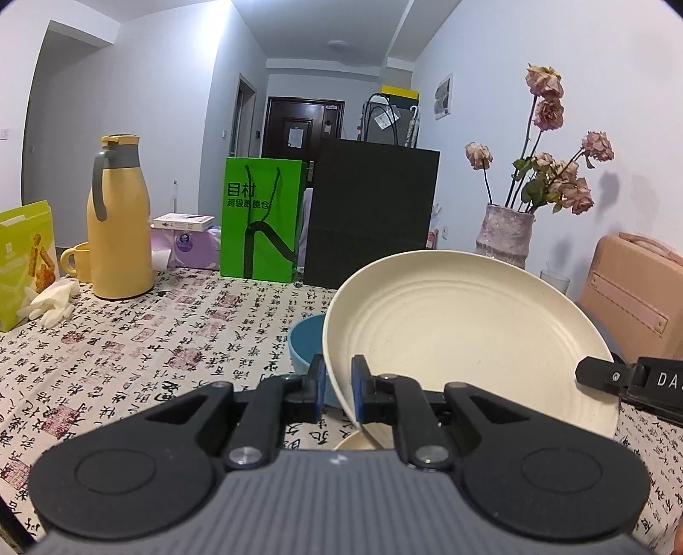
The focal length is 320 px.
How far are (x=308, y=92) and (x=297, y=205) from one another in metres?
4.729

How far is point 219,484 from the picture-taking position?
4.7 centimetres

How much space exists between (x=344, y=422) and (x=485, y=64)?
2.013m

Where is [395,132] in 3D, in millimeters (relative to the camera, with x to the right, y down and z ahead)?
(578, -1565, 3009)

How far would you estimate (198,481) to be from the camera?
4.5cm

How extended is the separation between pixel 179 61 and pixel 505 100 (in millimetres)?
2863

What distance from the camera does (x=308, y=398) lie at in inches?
3.64

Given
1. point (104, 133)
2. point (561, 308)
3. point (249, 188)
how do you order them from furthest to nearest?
1. point (104, 133)
2. point (249, 188)
3. point (561, 308)

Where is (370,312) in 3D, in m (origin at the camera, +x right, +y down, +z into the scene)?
(0.020, 0.019, 0.211)

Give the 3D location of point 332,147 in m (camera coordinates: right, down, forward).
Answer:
(-0.015, -0.292, 0.638)

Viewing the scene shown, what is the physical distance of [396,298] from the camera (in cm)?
22.6

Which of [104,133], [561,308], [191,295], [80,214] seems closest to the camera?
[561,308]

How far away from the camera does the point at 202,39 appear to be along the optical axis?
2.177 meters

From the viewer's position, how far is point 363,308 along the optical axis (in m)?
0.212

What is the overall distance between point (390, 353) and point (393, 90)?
3.574 meters

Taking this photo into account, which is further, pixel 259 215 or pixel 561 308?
pixel 259 215

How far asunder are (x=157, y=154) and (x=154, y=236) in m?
2.529

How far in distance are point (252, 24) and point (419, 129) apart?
7.836 feet

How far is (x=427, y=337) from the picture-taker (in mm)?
209

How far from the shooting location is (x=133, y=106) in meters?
2.338

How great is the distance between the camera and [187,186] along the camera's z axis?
2676mm

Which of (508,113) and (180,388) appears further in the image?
(508,113)
